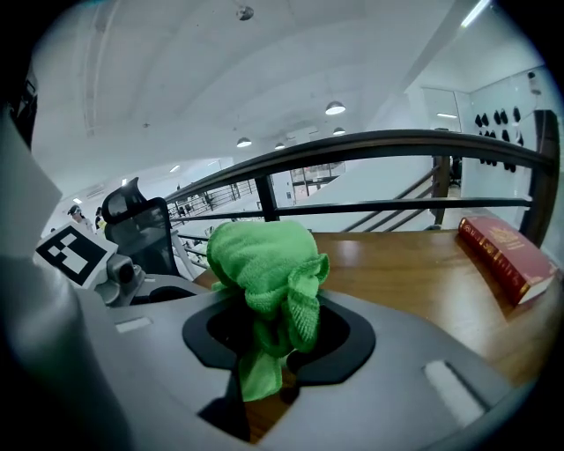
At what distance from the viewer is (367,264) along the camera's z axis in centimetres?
25.3

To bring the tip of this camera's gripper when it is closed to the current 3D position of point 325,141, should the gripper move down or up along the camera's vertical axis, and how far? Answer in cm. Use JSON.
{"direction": "up", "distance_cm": 30.2}

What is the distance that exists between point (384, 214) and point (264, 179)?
1791 mm

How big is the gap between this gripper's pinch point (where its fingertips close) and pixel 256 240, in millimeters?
42

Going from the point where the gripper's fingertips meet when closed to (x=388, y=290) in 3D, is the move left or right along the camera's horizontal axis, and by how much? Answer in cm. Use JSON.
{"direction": "right", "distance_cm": 19.3}

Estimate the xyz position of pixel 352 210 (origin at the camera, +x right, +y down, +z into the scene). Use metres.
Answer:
(0.249, -0.037, 0.444)

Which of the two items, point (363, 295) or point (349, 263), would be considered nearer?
point (363, 295)

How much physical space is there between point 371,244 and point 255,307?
345mm

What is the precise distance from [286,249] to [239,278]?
0.121 feet

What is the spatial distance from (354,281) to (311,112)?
5.412 m

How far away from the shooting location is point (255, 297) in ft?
0.235

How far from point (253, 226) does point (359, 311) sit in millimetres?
89

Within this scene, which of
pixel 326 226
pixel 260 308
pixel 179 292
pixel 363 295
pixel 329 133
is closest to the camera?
pixel 260 308

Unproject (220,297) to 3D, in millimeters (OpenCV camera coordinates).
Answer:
(-38, 47, 71)

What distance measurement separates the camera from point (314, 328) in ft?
0.201

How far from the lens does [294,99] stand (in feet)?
10.635

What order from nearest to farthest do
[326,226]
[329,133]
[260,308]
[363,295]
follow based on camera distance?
1. [260,308]
2. [363,295]
3. [326,226]
4. [329,133]

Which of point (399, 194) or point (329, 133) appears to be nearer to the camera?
point (399, 194)

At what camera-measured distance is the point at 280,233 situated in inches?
3.90

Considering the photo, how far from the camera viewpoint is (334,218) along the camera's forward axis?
6.360ft

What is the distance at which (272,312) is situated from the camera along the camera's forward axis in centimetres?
7.2

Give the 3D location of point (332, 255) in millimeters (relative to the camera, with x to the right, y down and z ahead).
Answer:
(123, 88, 310)

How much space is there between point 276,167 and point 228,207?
16.412 ft

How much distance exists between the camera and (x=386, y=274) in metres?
0.213

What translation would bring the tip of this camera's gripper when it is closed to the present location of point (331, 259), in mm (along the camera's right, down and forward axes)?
(124, 40, 192)

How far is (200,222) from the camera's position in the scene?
4.131 m

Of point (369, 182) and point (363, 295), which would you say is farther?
point (369, 182)
